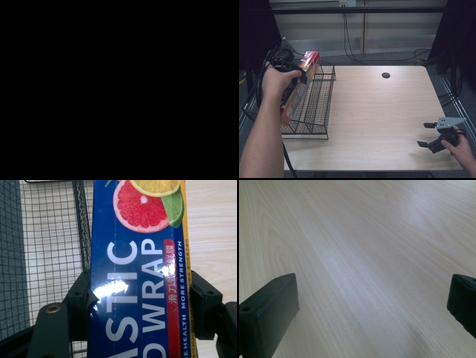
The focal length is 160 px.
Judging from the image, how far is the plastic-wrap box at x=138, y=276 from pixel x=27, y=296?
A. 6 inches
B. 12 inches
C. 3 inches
B
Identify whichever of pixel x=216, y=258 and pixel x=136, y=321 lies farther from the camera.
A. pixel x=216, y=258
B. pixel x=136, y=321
A
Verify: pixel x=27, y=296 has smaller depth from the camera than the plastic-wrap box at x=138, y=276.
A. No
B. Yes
A
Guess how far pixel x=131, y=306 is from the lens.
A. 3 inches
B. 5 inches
A
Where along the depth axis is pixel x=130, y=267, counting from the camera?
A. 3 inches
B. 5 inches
A
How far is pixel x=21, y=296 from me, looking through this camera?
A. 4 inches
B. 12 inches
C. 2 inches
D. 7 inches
B
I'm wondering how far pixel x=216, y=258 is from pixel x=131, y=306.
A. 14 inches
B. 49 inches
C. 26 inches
A
